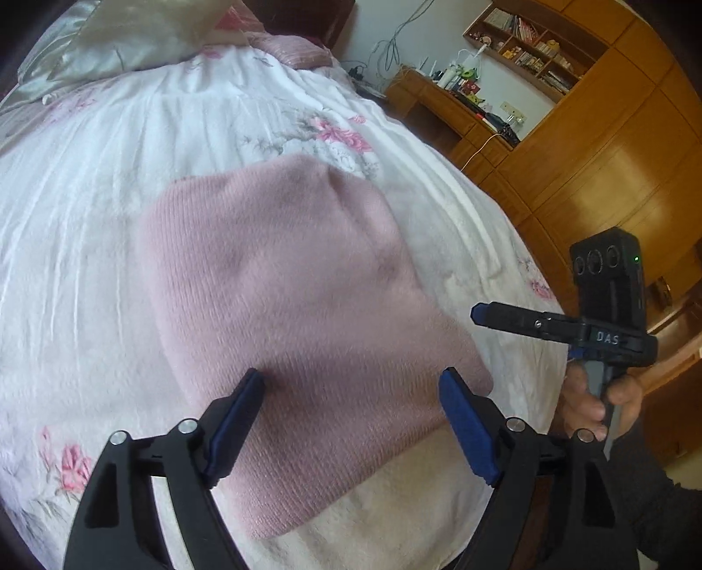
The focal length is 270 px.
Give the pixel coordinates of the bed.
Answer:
(88, 211)

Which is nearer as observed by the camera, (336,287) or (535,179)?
(336,287)

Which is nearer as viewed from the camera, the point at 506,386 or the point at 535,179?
the point at 506,386

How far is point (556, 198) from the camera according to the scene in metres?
1.14

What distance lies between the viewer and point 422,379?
0.15m

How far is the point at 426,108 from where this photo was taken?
167.5 cm

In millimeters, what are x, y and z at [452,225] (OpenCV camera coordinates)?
(178, -126, 432)

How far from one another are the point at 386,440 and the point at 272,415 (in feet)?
0.20

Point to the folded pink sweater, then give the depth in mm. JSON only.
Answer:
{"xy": [281, 298], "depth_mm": 146}

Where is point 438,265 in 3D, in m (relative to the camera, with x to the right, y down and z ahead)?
(0.121, -0.043, 0.352)

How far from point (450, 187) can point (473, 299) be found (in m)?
0.30

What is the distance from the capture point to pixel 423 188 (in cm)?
45.6

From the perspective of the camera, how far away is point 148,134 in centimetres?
22.2

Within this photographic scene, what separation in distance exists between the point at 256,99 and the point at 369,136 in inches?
9.71

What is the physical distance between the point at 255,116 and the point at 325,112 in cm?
20.0

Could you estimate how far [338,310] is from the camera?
164 millimetres

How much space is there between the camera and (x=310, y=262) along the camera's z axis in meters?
0.17

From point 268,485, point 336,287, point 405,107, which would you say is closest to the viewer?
point 268,485

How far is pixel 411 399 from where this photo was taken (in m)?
0.14
